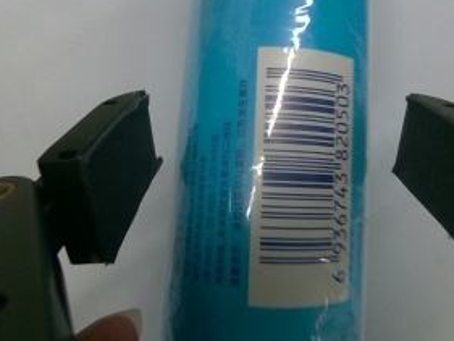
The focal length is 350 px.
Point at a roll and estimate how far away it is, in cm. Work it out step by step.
Location: (278, 115)
Edges: (185, 145), (364, 148)
Span in pixels = √((364 - 185)² + (148 - 145)²) = 179 px
Real span ≈ 4.5 cm
Depth = focal length · real span / span in pixels = 350 · 4.5 / 179 = 8.8 cm
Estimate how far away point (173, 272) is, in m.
0.09
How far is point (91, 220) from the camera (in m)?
0.07
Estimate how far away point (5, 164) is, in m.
0.14
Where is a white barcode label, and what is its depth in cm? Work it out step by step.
Location: (304, 172)
Edges: (297, 308), (303, 50)
Span in pixels = √((303 - 297)² + (308 - 50)²) = 258 px
Real span ≈ 5.8 cm
Depth = focal length · real span / span in pixels = 350 · 5.8 / 258 = 7.9 cm
